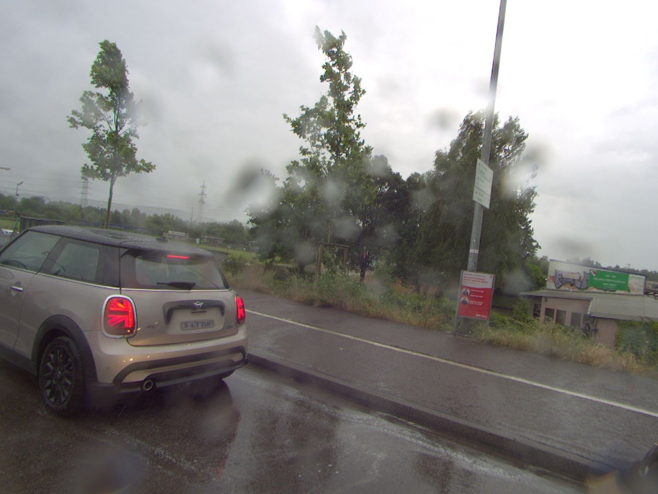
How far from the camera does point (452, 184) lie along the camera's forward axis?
33178 mm

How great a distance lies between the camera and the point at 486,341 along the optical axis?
7376 mm

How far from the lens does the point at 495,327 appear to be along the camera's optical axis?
9.02 metres

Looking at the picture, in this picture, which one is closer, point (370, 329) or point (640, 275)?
point (370, 329)

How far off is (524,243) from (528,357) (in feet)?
156

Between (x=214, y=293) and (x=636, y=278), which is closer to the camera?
(x=214, y=293)

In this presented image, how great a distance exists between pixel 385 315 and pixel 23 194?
20.2 m

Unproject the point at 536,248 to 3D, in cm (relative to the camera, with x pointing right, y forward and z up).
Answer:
(2656, 5052, -9)

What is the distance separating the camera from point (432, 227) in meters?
35.1

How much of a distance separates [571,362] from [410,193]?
3346 cm

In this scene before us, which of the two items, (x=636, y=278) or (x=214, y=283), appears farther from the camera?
(x=636, y=278)

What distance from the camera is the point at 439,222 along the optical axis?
1247 inches

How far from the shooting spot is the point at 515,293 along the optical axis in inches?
2088

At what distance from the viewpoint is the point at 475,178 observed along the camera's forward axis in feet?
23.9

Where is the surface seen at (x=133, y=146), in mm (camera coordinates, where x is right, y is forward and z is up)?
(-8311, 17967, 4110)

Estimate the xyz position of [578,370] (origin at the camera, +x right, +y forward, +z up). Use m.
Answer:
(3.93, 6.11, -1.86)

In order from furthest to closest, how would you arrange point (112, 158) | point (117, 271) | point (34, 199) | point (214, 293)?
point (34, 199) > point (112, 158) > point (214, 293) > point (117, 271)

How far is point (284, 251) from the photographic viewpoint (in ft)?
136

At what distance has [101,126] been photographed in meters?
17.4

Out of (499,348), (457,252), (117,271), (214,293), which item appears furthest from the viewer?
(457,252)

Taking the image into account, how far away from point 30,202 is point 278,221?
89.8 feet

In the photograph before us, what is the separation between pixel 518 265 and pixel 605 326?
3109 centimetres

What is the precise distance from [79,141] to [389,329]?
66.8ft
